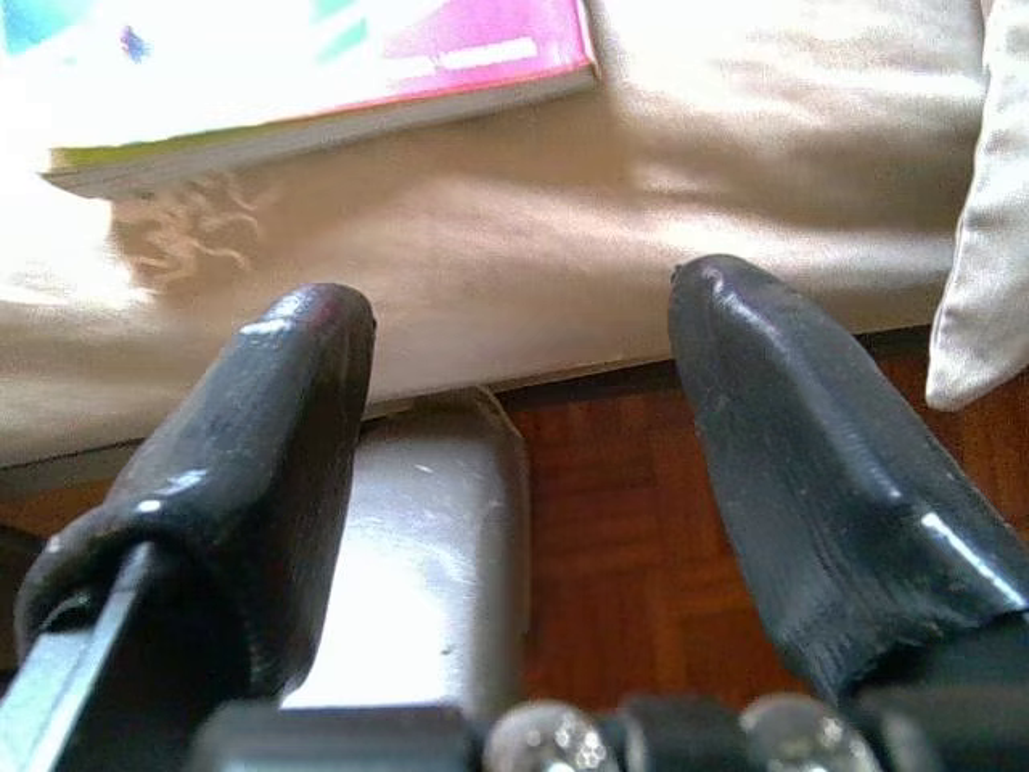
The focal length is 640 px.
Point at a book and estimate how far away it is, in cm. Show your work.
Location: (155, 92)
Opposite edges: (32, 98), (550, 98)
Size in the image = 550 - 32 = 518 px
Real size ≈ 14.5 cm
Distance from the camera = focal length × real size / size in the image = 640 × 14.5 / 518 = 17.9 cm
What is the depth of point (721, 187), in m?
0.18
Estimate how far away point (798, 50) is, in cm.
16.4
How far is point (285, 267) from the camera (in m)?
0.18
